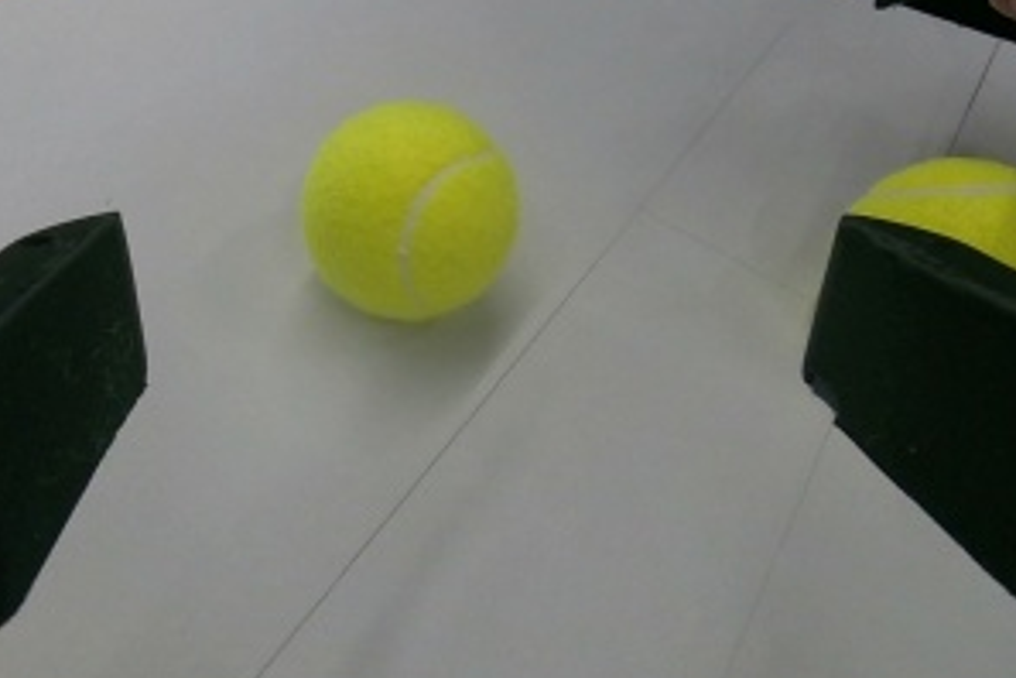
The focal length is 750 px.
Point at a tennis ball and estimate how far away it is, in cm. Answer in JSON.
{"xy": [408, 193], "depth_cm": 19.9}
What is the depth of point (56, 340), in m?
0.076
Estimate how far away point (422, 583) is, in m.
0.192
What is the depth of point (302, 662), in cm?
17.7
